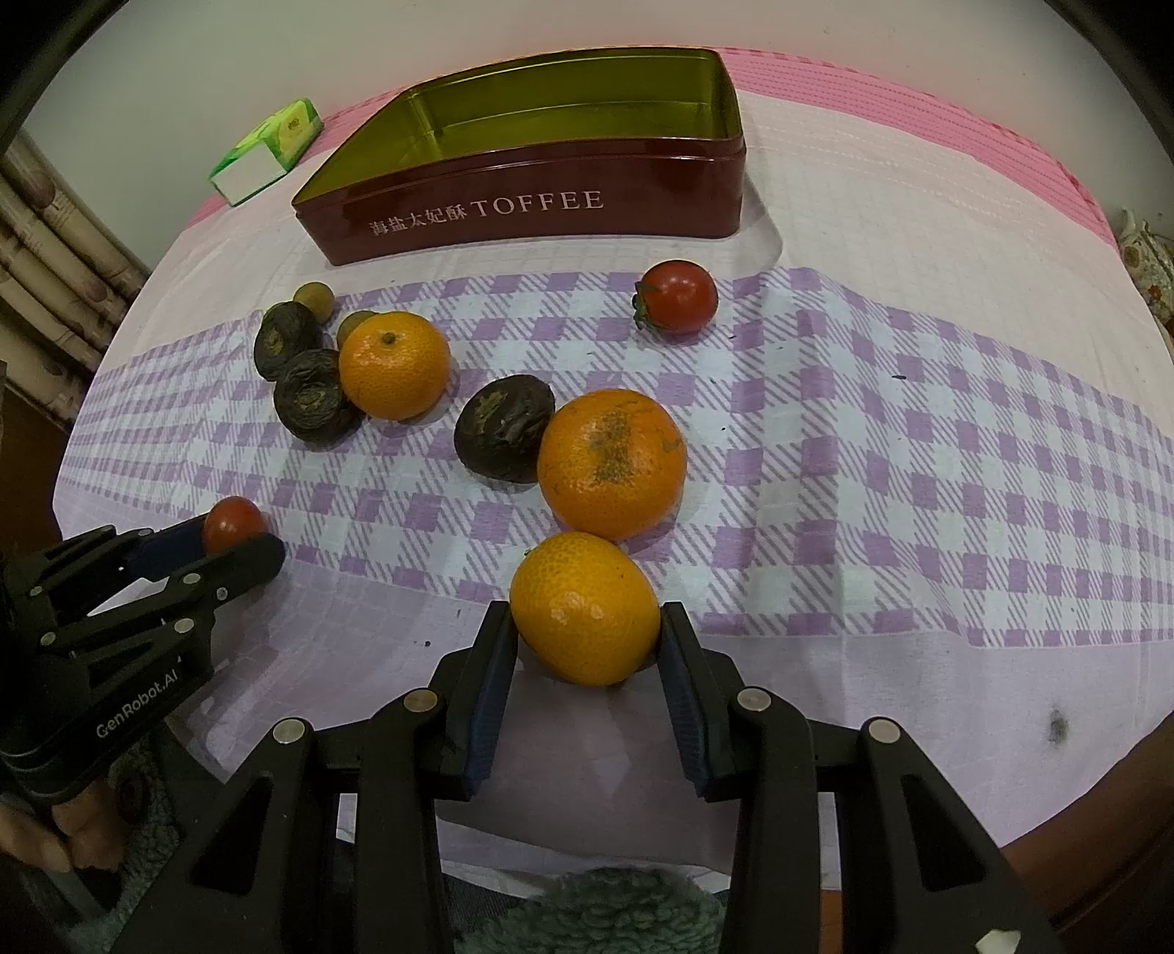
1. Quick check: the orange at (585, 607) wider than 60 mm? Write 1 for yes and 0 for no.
0
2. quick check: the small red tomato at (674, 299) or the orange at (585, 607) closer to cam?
The orange
